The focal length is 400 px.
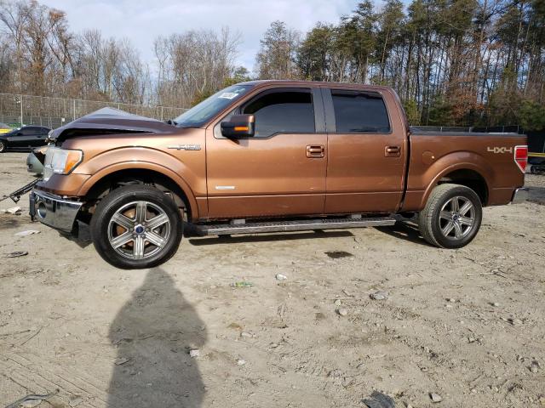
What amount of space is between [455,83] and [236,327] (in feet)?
142

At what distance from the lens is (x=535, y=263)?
4.66 m

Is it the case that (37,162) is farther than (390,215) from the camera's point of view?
Yes

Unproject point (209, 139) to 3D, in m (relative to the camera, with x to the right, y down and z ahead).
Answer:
(-0.65, -0.67, 4.13)

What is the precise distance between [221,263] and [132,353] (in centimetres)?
180

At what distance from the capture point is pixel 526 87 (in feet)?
111

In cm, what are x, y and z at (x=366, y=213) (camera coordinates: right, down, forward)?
(117, 12, 495)

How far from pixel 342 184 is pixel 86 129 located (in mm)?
2801

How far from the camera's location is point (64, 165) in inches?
152

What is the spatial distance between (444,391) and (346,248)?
2779mm

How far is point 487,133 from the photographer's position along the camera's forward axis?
5160mm

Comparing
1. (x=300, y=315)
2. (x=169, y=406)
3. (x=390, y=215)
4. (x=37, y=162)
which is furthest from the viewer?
(x=37, y=162)

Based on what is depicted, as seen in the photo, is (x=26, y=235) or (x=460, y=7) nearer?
(x=26, y=235)

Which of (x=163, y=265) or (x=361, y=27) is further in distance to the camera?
(x=361, y=27)

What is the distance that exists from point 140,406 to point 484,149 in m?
4.87

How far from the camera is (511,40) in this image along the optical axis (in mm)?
40875

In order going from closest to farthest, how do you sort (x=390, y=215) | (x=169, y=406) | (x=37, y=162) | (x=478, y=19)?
(x=169, y=406)
(x=390, y=215)
(x=37, y=162)
(x=478, y=19)

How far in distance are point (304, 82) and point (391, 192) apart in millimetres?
1677

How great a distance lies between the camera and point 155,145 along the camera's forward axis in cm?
397

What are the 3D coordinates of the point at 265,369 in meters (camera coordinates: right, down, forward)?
(-0.05, 1.04, 2.50)

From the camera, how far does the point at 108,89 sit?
1946 inches

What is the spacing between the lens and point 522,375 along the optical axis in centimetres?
251

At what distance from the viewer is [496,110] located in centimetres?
3334
